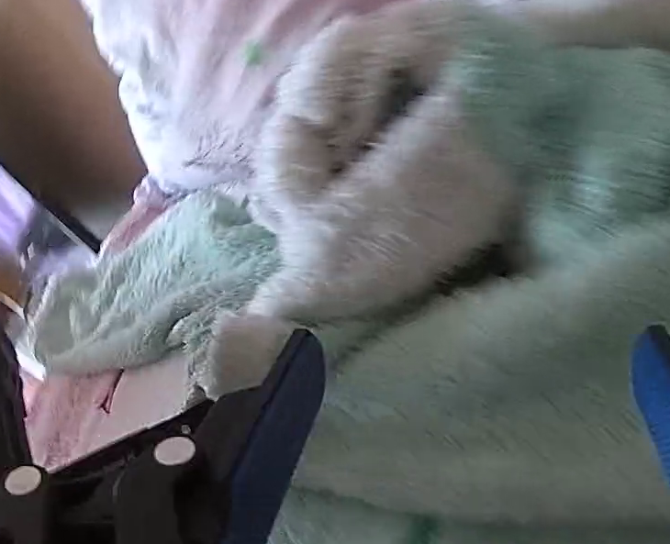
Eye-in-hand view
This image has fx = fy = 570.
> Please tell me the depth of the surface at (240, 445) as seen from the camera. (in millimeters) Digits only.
82
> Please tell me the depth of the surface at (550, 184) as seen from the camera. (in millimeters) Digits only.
190
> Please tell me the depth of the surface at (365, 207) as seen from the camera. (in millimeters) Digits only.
210
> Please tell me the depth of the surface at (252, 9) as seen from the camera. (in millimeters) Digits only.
368
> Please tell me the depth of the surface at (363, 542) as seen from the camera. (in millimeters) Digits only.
221
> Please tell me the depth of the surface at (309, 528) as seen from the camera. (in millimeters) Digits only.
245
